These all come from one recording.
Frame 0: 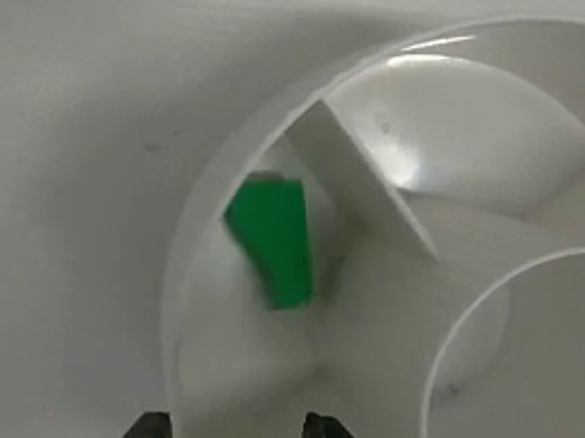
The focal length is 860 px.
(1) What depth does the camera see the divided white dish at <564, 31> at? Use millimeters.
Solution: 186 millimeters
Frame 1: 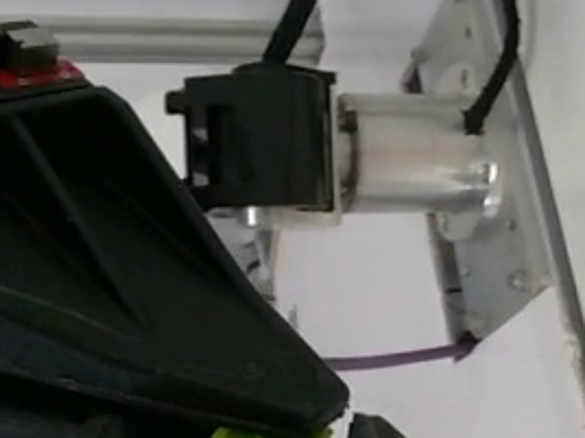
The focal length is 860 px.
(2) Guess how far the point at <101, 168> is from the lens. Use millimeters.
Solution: 173 millimeters
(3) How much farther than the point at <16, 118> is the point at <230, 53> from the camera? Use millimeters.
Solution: 748 millimeters
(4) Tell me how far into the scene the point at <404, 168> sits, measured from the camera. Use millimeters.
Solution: 456 millimeters
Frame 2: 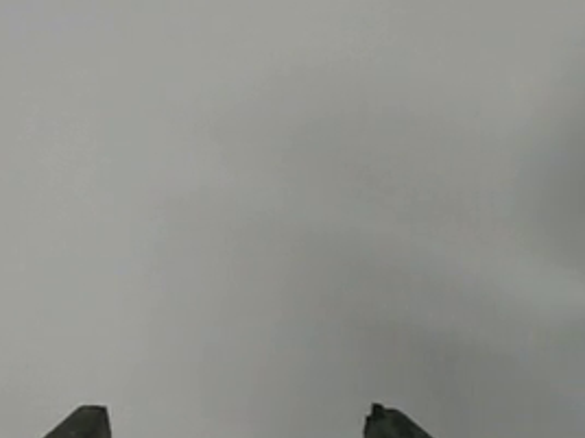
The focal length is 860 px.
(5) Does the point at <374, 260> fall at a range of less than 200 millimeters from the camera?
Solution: nope
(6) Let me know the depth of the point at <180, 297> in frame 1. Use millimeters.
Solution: 156 millimeters
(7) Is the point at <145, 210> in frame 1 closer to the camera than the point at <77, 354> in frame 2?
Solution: yep
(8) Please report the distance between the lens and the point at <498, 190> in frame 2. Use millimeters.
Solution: 334 millimeters
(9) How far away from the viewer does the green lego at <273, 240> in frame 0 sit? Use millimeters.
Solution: 227 millimeters
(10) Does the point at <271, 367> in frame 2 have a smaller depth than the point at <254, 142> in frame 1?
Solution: yep
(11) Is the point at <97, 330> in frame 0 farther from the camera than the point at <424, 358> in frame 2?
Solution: nope
